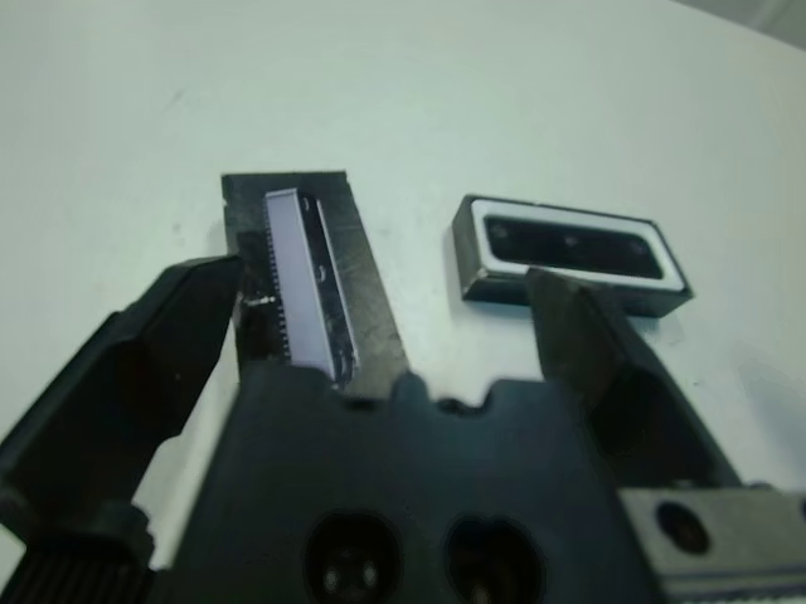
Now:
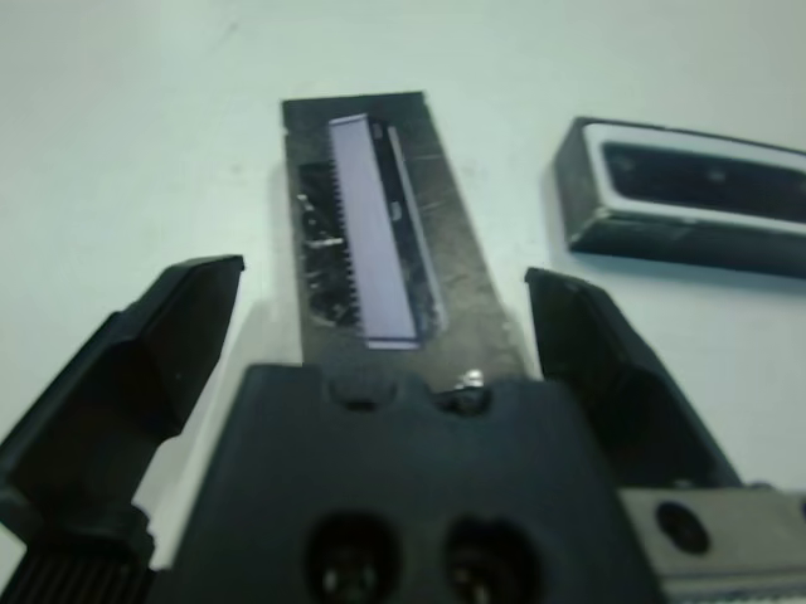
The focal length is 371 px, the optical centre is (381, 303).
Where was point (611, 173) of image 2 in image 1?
[489, 240]
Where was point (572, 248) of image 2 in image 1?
[465, 298]
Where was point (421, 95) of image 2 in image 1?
[343, 174]
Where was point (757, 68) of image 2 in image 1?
[617, 145]
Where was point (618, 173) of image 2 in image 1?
[495, 240]
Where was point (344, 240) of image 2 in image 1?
[277, 299]
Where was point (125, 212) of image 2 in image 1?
[64, 271]
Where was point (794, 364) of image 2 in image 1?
hidden
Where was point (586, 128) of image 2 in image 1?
[473, 204]
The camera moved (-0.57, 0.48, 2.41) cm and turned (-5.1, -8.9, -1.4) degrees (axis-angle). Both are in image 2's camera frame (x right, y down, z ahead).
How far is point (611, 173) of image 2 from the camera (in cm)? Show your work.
In image 1: (489, 240)
Lens distortion: small
Without the rotation = (489, 240) rotated by (5.1, 8.9, 1.4) degrees = (560, 204)
Disparity in x = 560 − 611 = -51 px
Pixels from centre = 560 − 381 = 179 px
Depth = (focal length × move right − pixels from centre × move ahead) ÷ disparity = (371 × (-0.57) − 179 × 2.41) ÷ (-51) = (-211.47 − 431.39) ÷ (-51) = -642.86 ÷ (-51) = 12.6 cm
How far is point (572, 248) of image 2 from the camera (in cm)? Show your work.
In image 1: (465, 298)
Lens distortion: small
Without the rotation = (465, 298) rotated by (5.1, 8.9, 1.4) degrees = (529, 267)
Disparity in x = 529 − 572 = -43 px
Pixels from centre = 529 − 381 = 148 px
Depth = (focal length × move right − pixels from centre × move ahead) ÷ disparity = (371 × (-0.57) − 148 × 2.41) ÷ (-43) = (-211.47 − 356.68) ÷ (-43) = -568.15 ÷ (-43) = 13.2 cm
